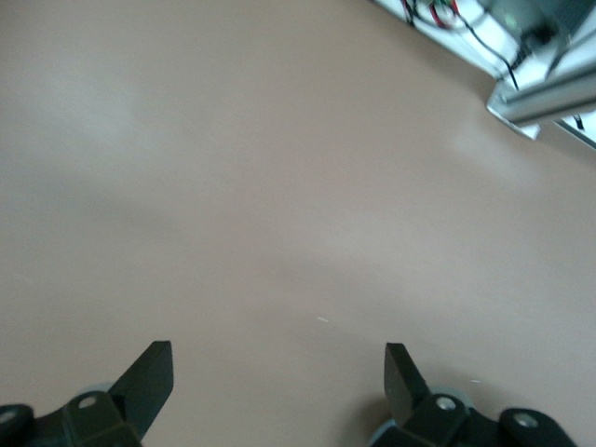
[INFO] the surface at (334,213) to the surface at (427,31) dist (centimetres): 25.4
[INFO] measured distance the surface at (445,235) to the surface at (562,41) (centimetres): 26.2
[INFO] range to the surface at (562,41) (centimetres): 42.0
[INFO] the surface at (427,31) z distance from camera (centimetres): 44.2
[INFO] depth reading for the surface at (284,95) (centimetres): 41.9
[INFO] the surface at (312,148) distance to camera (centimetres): 42.9
